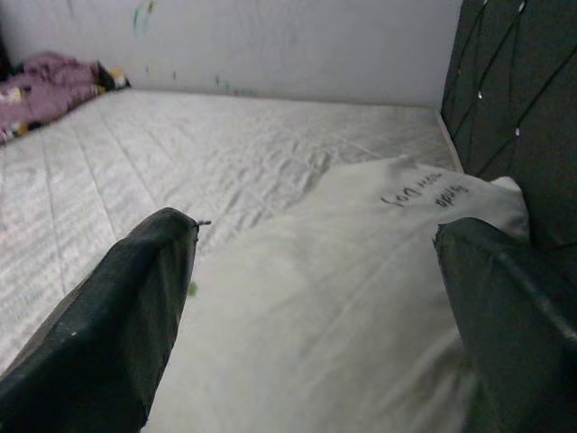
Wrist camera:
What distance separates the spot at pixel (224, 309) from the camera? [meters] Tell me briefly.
In camera coordinates, the spot at pixel (224, 309) has a depth of 0.350 meters.
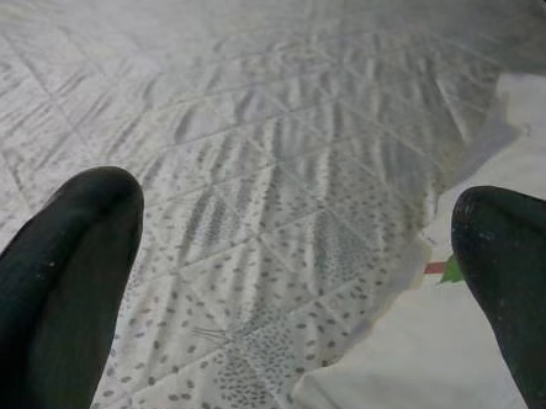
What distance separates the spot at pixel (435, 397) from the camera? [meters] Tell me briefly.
In camera coordinates, the spot at pixel (435, 397) has a depth of 0.334 meters.
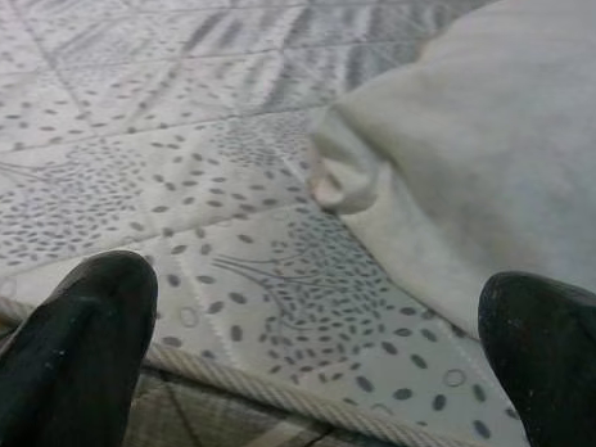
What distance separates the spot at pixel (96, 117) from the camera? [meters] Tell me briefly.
In camera coordinates, the spot at pixel (96, 117) has a depth of 0.351 meters.
